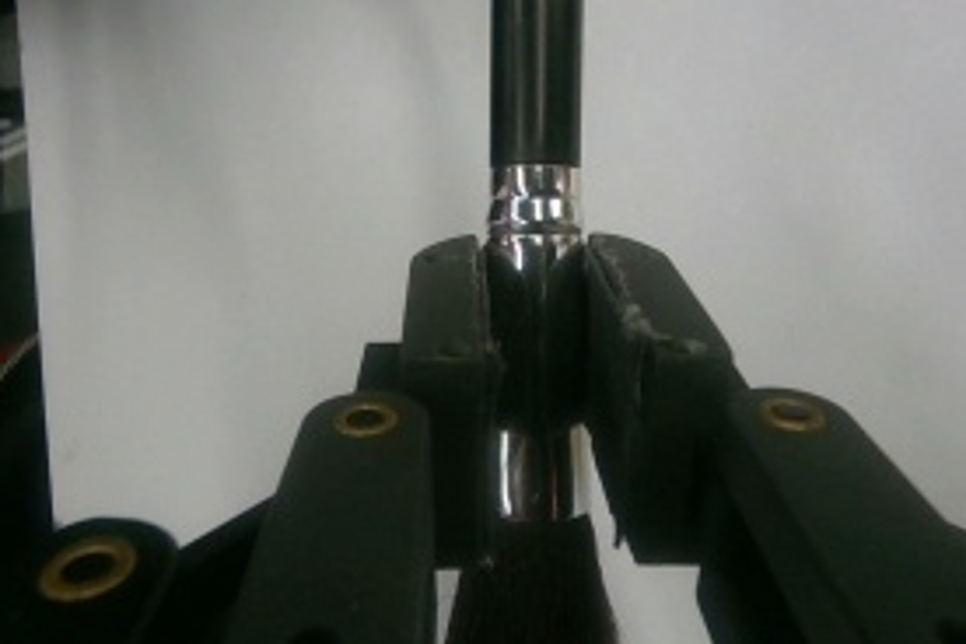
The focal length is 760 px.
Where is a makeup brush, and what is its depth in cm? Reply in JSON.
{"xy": [533, 631], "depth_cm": 9.0}
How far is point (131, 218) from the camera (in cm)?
25.0
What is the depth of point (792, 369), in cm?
17.9
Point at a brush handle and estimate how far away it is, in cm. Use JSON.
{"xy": [519, 113], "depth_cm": 9.0}
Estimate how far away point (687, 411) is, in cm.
7.2
